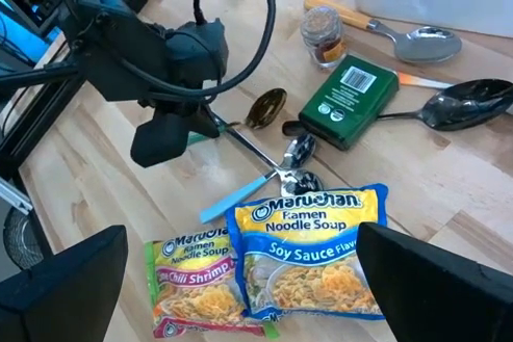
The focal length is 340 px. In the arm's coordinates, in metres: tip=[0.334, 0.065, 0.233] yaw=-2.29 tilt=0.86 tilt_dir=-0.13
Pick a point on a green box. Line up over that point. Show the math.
Green box: pixel (351, 94)
Spot straight below the gripper: (377, 277)
Error right in the image ≈ 0.005 m (as if seen from straight overhead; perspective puts the point's pixel left of the landing spot)
Error up in the image ≈ 0.170 m
Image right, in the arm's axes = (cos(yaw), sin(yaw)) = (cos(-2.29), sin(-2.29)) = (-0.659, -0.752)
Image up, in the arm's axes = (-sin(yaw), cos(yaw)) = (0.752, -0.659)
Move = error right * image right + error up * image up = 0.005 * (-0.659, -0.752) + 0.170 * (0.752, -0.659) = (0.125, -0.116) m
Goal = tip + move = (0.334, 0.065) + (0.125, -0.116) = (0.459, -0.051) m
Length of the move = sqrt(0.125^2 + (-0.116)^2) = 0.171 m
Lined up before the move (within 0.02 m)? 0.171 >= 0.02, so no
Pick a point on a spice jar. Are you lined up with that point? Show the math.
Spice jar: pixel (322, 30)
Spot straight below the gripper: (377, 277)
Error right in the image ≈ -0.010 m
Error up in the image ≈ 0.236 m
Image right, in the arm's axes = (cos(yaw), sin(yaw)) = (cos(-2.29), sin(-2.29)) = (-0.659, -0.752)
Image up, in the arm's axes = (-sin(yaw), cos(yaw)) = (0.752, -0.659)
Move = error right * image right + error up * image up = -0.010 * (-0.659, -0.752) + 0.236 * (0.752, -0.659) = (0.184, -0.148) m
Goal = tip + move = (0.334, 0.065) + (0.184, -0.148) = (0.518, -0.083) m
Length of the move = sqrt(0.184^2 + (-0.148)^2) = 0.236 m
Lined up (within 0.02 m)? 0.236 >= 0.02, so no
